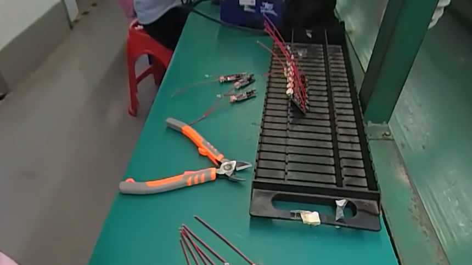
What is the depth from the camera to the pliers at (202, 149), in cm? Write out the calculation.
Edge pixels: (125, 179), (244, 179)
True size across the line of sight ≈ 15.0 cm
Size in pixels = 244 - 125 = 119 px
Focal length ≈ 330 px
Distance = focal length × true size / size in pixels = 330 × 15.0 / 119 = 41.6 cm
